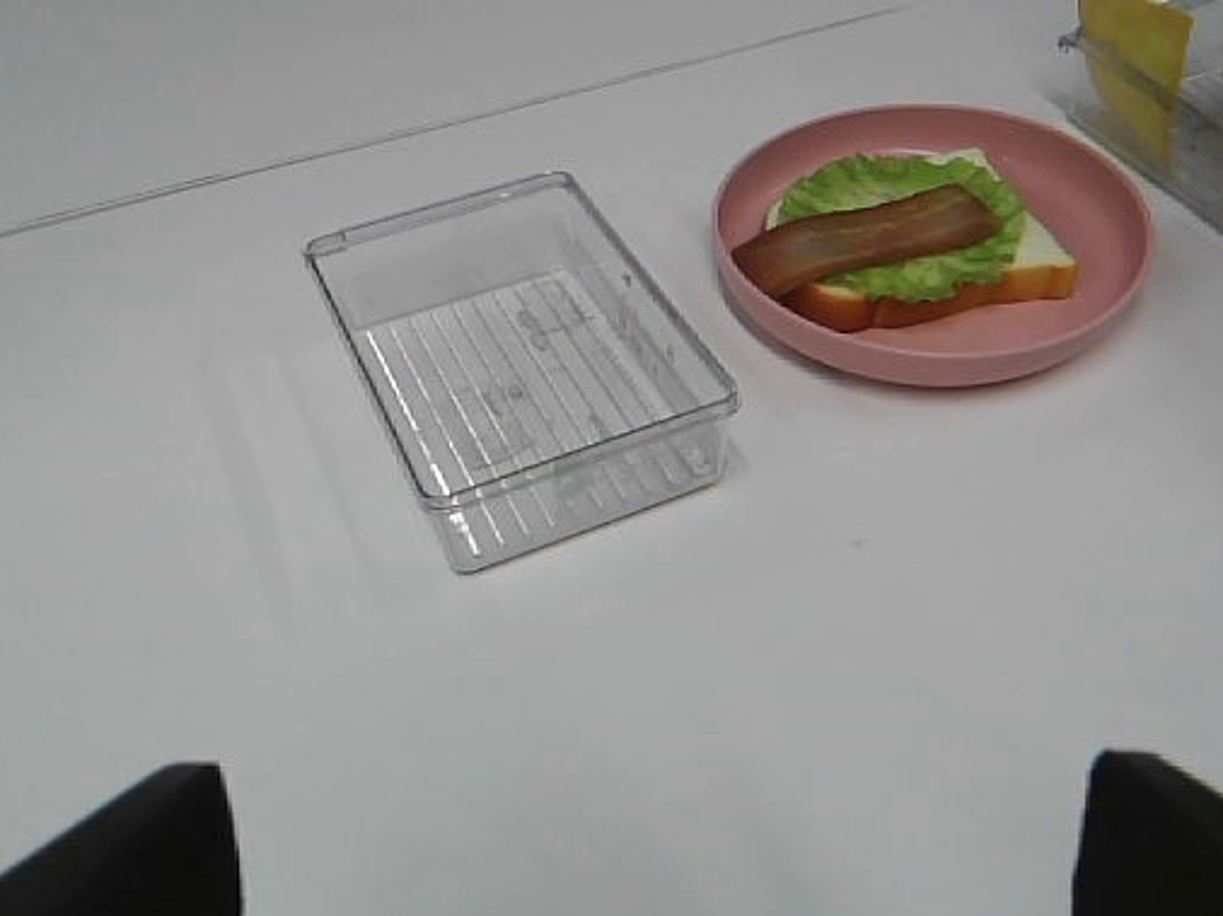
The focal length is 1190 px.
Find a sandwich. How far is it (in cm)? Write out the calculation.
Position in the image: (883, 240)
Opposite edges: (736, 256), (1043, 222)
Span in the image = sqrt((1043 - 736)**2 + (256 - 222)**2) = 309 px
Real span ~ 15.1 cm
Depth = focal length * real span / span in the image = 1190 * 15.1 / 309 = 58.2 cm
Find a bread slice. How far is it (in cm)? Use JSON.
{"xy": [1042, 271], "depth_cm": 56.2}
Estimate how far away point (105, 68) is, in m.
0.777
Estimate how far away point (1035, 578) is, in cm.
46.6
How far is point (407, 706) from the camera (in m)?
0.437
